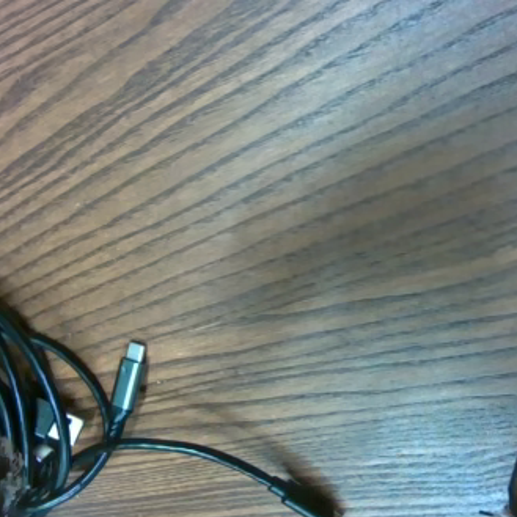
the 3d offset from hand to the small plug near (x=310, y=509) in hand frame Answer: right 0.018 m, down 0.105 m and forward 0.083 m
